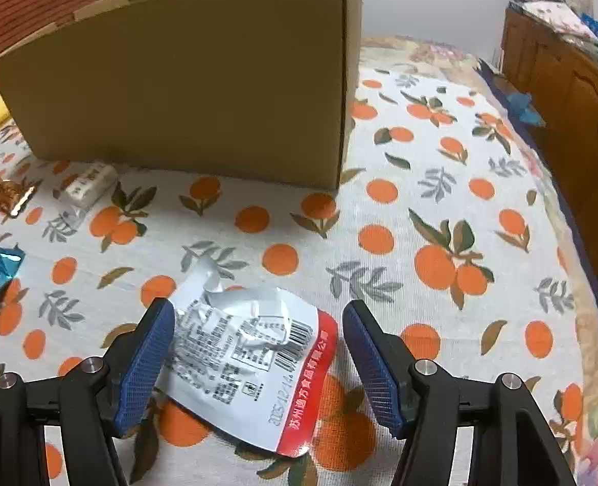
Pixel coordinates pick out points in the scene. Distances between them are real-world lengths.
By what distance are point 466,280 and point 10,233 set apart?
1.053 ft

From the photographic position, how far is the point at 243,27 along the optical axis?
0.372 feet

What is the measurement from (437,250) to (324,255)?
0.064 meters

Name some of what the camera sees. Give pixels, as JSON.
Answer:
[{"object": "wooden sideboard", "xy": [594, 108]}]

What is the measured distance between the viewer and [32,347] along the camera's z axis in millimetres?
123

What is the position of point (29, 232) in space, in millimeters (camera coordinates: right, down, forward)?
(-203, -4, 175)

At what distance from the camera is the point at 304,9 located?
0.103m

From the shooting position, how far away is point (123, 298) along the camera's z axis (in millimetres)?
147

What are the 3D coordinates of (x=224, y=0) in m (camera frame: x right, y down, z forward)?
(-0.029, -0.104, 0.103)

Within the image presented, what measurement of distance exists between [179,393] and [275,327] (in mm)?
50

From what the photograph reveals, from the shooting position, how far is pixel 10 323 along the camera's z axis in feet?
0.427

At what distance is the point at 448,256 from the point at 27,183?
0.347m

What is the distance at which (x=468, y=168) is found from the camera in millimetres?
202

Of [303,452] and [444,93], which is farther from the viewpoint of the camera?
[444,93]

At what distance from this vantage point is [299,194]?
7.46 inches

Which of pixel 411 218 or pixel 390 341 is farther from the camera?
pixel 411 218

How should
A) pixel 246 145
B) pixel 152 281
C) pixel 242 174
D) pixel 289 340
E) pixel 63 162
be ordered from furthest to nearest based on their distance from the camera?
pixel 63 162 → pixel 242 174 → pixel 246 145 → pixel 152 281 → pixel 289 340

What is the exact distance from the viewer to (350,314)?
0.115 metres
